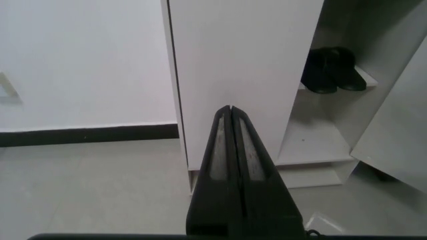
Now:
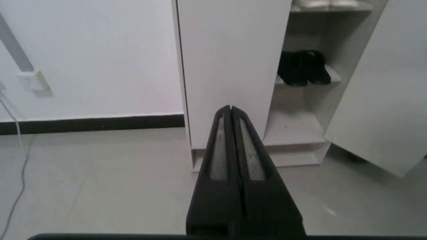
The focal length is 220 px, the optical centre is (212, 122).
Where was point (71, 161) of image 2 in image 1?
[45, 181]
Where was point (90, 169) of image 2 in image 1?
[66, 191]
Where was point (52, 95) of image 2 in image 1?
[20, 103]
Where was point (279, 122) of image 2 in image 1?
[294, 134]
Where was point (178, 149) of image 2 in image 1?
[173, 165]
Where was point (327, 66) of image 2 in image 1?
[357, 67]
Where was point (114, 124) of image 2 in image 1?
[98, 135]
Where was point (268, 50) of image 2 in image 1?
[291, 46]
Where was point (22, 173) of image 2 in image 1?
out of view
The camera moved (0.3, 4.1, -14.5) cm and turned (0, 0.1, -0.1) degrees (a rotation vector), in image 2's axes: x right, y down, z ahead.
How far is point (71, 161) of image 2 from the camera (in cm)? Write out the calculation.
Same point in image 1: (45, 181)
Lens distortion: small
Corrected for the turn = (45, 181) rotated by (0, -0.1, 0.1) degrees = (44, 181)
Disparity in x = 44 - 71 = -27 px
Pixels from centre = 44 - 212 = -168 px
Depth = (focal length · move right - pixels from centre · move ahead) / disparity = (220 · 0.3 - (-168) · (-14.5)) / (-27) = (66 - 2436) / (-27) = -2370 / (-27) = 87.8 cm
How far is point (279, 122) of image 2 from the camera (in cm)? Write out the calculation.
Same point in image 1: (294, 134)
Lens distortion: small
Corrected for the turn = (294, 134) rotated by (0, -0.1, 0.1) degrees = (294, 134)
Disparity in x = 294 - 279 = 15 px
Pixels from centre = 294 - 212 = 82 px
Depth = (focal length · move right - pixels from centre · move ahead) / disparity = (220 · 0.3 - 82 · (-14.5)) / 15 = (66 - (-1189)) / 15 = 1255 / 15 = 83.7 cm
